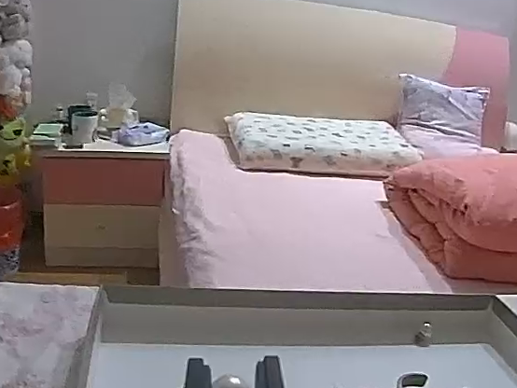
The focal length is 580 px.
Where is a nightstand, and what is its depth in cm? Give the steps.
Position in the image: (103, 189)
Edge pixels: (100, 265), (101, 140)
Size in pixels = sqrt((101 - 100)^2 + (265 - 140)^2) = 125 px
True size ≈ 46.1 cm
Distance = focal length * true size / size in pixels = 580 * 46.1 / 125 = 213.9 cm
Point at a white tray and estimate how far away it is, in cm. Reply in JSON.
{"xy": [336, 341], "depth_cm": 43.0}
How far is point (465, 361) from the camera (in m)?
0.419
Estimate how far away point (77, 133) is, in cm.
200.9
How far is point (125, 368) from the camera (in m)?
0.378
